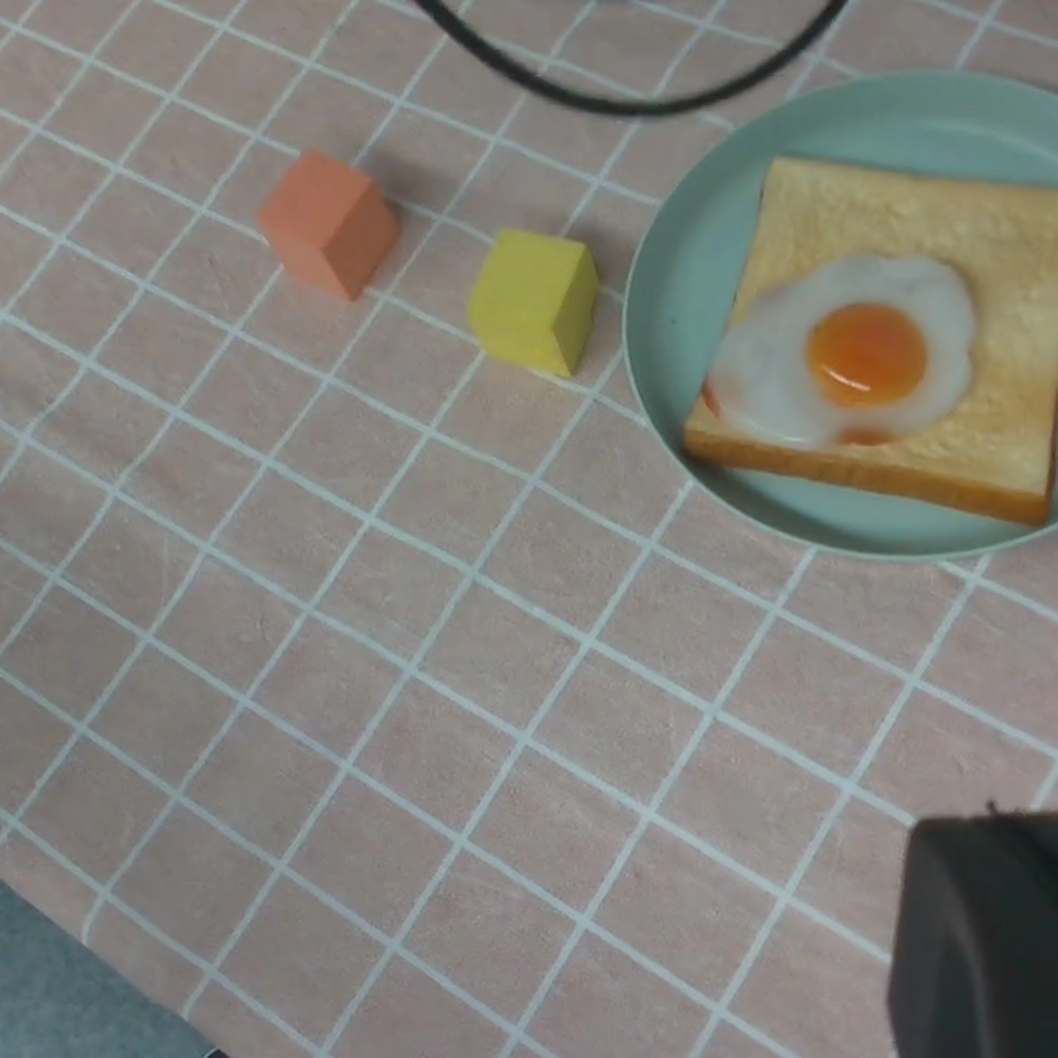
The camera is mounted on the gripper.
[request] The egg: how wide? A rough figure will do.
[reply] 0.08 metres
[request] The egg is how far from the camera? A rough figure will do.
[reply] About 0.46 metres from the camera.
